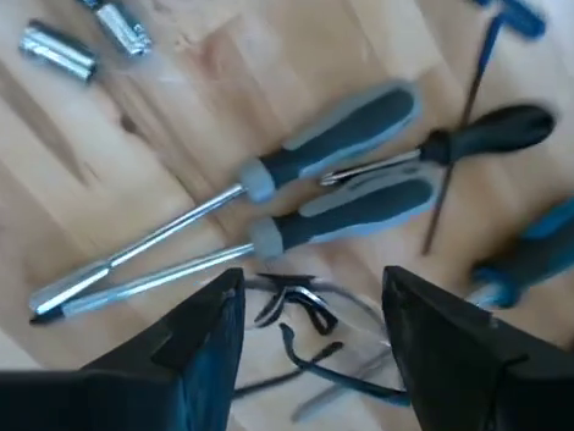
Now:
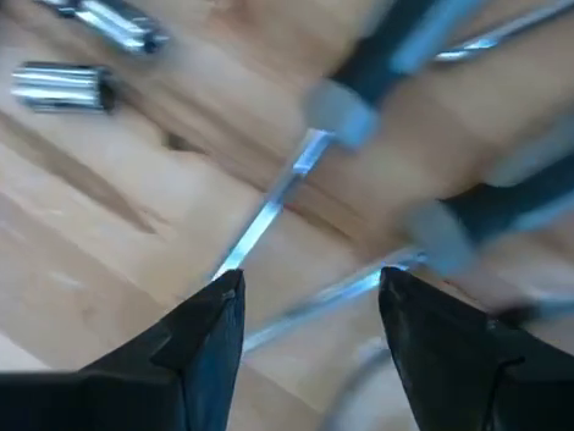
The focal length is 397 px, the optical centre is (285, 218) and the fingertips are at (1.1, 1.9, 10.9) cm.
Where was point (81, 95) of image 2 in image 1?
[74, 67]
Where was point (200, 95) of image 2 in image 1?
[158, 100]
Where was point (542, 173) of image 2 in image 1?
[326, 213]
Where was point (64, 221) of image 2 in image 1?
[5, 148]
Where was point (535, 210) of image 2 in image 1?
[322, 237]
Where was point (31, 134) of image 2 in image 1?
out of view
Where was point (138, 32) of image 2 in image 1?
[135, 41]
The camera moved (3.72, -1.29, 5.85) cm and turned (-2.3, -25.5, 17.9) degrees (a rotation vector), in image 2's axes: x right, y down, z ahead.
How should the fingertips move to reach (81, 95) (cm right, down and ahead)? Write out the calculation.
Match in image 1: (74, 67)
Lens distortion: small
Without the rotation = (74, 67) rotated by (2.3, 25.5, -17.9) degrees = (231, 109)
Disparity in x = 231 - 81 = 150 px
Pixels from centre = 231 - 285 = -54 px
Depth = (focal length × move right - pixels from centre × move ahead) / disparity = (397 × 3.72 - (-54) × 5.85) / 150 = (1476.84 - (-315.9)) / 150 = 1792.74 / 150 = 12.0 cm
Right of the camera = (x - centre x) × depth / focal length = (81 - 285) × 12.0 / 397 = -6.2 cm
Down from the camera = (y - centre y) × depth / focal length = (95 - 218) × 12.0 / 397 = -3.7 cm
Offset = (right, down, depth) - fingertips = (-6.2, -3.7, 12.0) - (1.1, 1.9, 10.9) = (-7.3, -5.6, 1.1) cm
Would closing now pinch that exact spot? no
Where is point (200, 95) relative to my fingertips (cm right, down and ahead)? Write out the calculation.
Match in image 1: (158, 100)
Lens distortion: small
Without the rotation = (158, 100) rotated by (2.3, 25.5, -17.9) degrees = (305, 106)
Disparity in x = 305 - 200 = 105 px
Pixels from centre = 305 - 285 = 20 px
Depth = (focal length × move right - pixels from centre × move ahead) / disparity = (397 × 3.72 - 20 × 5.85) / 105 = (1476.84 - 117) / 105 = 1359.84 / 105 = 13.0 cm
Right of the camera = (x - centre x) × depth / focal length = (200 - 285) × 13.0 / 397 = -2.8 cm
Down from the camera = (y - centre y) × depth / focal length = (95 - 218) × 13.0 / 397 = -4.0 cm
Offset = (right, down, depth) - fingertips = (-2.8, -4.0, 13.0) - (1.1, 1.9, 10.9) = (-3.9, -5.9, 2.1) cm
Would closing now pinch that exact spot? no
